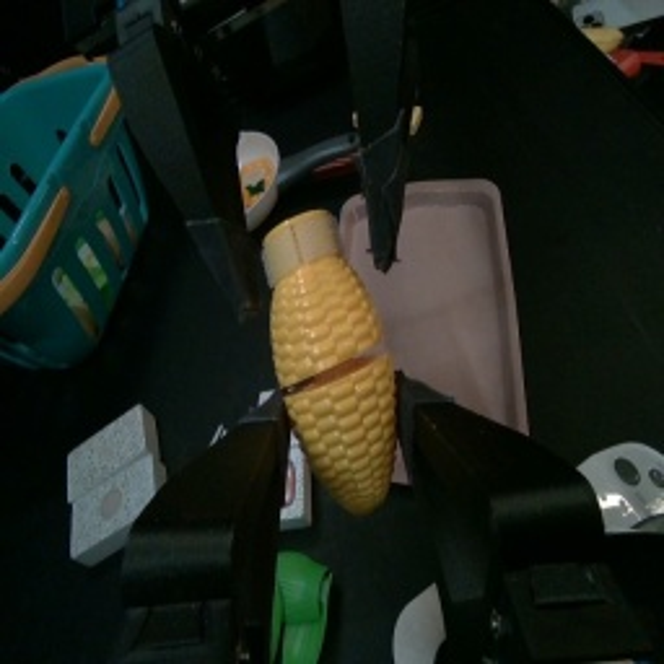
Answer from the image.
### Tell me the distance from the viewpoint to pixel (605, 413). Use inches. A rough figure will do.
About 11 inches.

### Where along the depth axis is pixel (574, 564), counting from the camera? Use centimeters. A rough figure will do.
I'd say 7 centimeters.

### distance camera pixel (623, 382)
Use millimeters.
Somewhere near 287 millimeters.

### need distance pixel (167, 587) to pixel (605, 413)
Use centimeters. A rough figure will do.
It comes to 30 centimeters.

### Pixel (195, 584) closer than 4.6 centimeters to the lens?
No.

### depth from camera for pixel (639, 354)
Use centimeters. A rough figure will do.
It's about 29 centimeters away.

